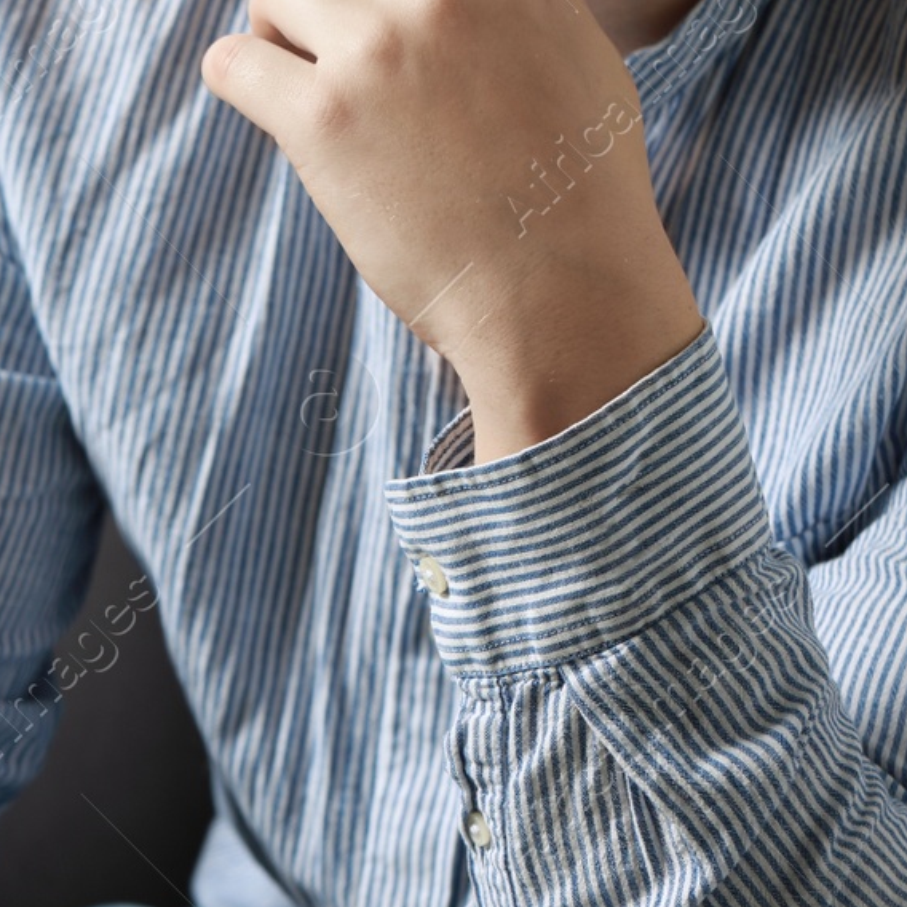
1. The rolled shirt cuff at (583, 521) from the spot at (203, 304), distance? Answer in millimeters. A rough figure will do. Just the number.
208
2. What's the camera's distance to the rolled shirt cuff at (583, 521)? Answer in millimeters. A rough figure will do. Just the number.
942
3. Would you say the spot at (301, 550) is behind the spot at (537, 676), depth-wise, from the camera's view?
Yes.
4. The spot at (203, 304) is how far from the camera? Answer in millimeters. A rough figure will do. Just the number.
1113
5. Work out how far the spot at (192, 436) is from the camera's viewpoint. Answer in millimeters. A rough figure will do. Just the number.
1118
